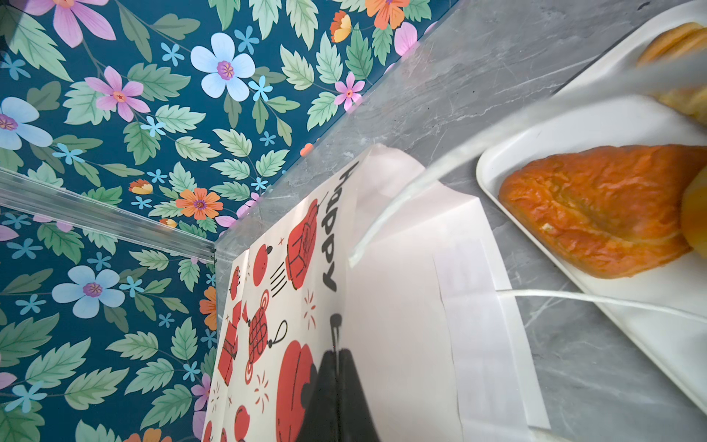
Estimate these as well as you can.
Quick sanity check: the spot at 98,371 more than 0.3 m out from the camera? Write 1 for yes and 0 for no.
1
